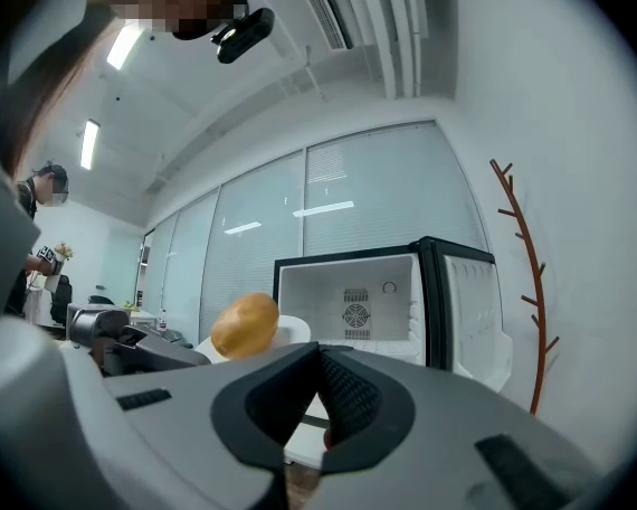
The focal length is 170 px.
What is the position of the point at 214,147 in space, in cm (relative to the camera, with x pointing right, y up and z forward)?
(-160.6, 167.8, 210.8)

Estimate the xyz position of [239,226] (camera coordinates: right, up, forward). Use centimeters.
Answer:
(-67.6, 24.8, 136.1)

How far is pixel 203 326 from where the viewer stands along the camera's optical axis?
1260mm

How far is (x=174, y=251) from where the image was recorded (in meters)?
1.820

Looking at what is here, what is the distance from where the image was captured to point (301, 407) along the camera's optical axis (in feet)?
0.256

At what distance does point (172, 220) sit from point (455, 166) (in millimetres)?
3356

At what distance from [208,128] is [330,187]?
2358 mm

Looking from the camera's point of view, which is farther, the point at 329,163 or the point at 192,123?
the point at 192,123

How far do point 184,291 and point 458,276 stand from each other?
2.147 metres

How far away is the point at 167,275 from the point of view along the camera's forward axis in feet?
5.863

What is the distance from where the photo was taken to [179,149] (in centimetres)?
207.9

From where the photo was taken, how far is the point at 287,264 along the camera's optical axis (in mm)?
476

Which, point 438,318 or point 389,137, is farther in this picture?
point 389,137

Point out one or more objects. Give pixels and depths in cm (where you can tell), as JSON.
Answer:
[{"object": "coat stand", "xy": [538, 281]}, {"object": "roll", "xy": [244, 323], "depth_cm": 14.5}]

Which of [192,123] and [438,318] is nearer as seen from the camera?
[438,318]

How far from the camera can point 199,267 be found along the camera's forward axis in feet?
4.829

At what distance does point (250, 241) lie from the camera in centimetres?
125.8

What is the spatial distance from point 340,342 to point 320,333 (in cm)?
8.8
